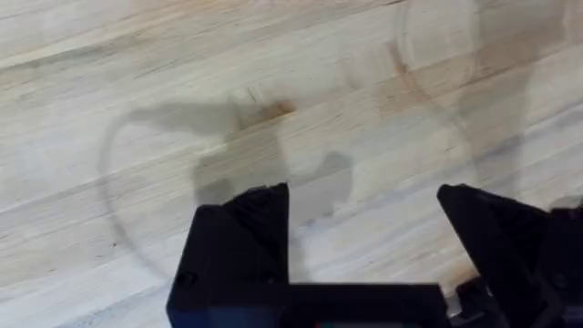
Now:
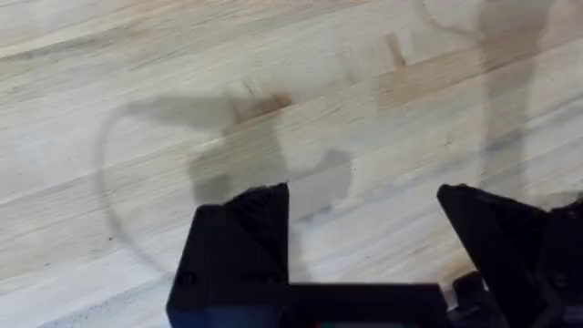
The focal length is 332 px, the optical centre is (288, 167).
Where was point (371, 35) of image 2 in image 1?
[372, 41]
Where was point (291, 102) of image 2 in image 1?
[293, 108]
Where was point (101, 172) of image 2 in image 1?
[106, 178]
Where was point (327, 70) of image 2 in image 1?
[329, 77]
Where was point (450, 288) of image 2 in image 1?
[453, 293]
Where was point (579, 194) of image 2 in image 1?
[581, 199]
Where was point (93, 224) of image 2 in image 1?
[97, 230]
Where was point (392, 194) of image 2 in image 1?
[394, 199]
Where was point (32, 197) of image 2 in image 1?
[38, 203]
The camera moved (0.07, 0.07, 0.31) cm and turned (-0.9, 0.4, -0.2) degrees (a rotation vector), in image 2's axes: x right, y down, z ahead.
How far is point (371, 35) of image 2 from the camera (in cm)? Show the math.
Match in image 1: (372, 41)
Lens distortion: small
Without the rotation = (372, 41) rotated by (0.9, -0.4, 0.2) degrees = (370, 36)
Parallax in x = 370 - 371 = -1 px, too small to triangulate
Depth ≈ 42.5 cm
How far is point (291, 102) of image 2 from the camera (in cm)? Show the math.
Match in image 1: (293, 108)
Lens distortion: small
Without the rotation = (293, 108) rotated by (0.9, -0.4, 0.2) degrees = (291, 103)
Parallax in y = 103 - 102 = 1 px, too small to triangulate
Depth ≈ 40.9 cm
